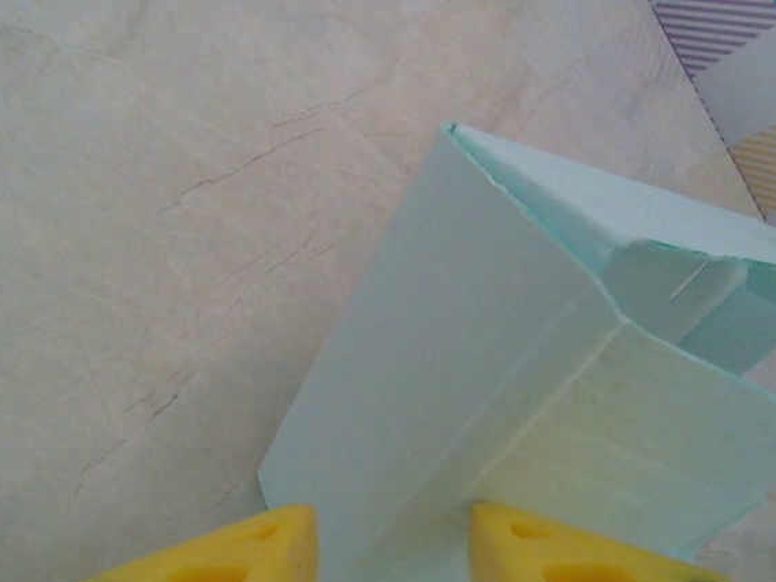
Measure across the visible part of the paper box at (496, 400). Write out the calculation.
Physical size ≈ 8.5 cm
Endpoints: (343, 318), (725, 523)
Apparent size = √((725 − 343)² + (523 − 318)²) = 434 px
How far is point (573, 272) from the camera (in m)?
0.07
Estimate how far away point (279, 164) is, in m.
0.18
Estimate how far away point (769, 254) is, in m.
0.12
